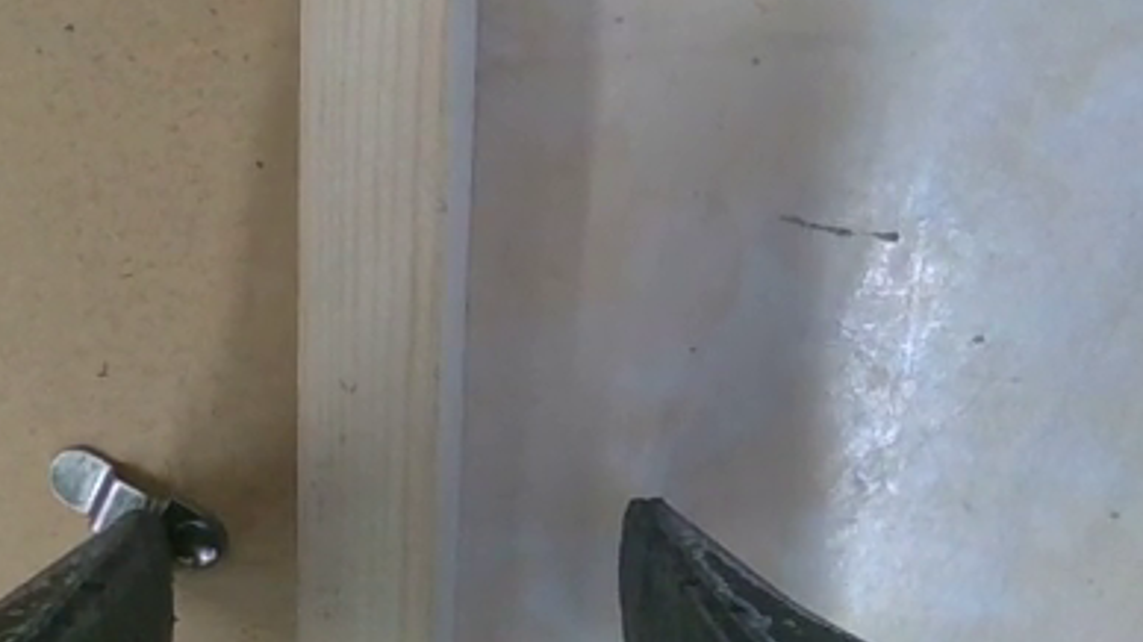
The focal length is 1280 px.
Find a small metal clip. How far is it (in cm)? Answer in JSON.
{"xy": [89, 481], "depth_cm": 16.0}
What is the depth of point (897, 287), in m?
0.142
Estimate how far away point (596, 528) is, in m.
0.155
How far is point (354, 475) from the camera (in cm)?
15.2
